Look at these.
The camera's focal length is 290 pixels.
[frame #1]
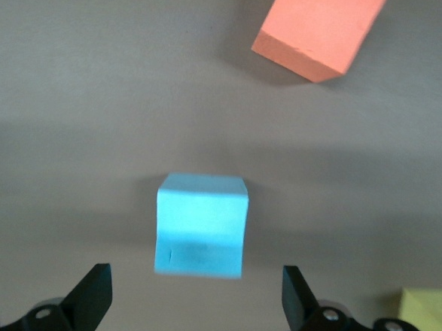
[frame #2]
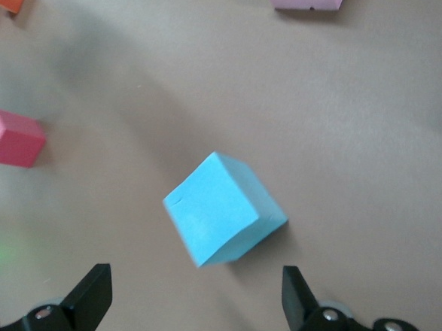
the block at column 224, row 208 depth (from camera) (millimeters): 207
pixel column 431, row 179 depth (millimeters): 200
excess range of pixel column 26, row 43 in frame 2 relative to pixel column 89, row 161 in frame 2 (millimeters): 164
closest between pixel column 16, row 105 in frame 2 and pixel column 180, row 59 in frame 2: pixel column 180, row 59 in frame 2
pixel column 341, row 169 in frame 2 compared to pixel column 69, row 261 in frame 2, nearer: pixel column 341, row 169 in frame 2
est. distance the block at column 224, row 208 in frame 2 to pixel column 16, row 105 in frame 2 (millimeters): 522
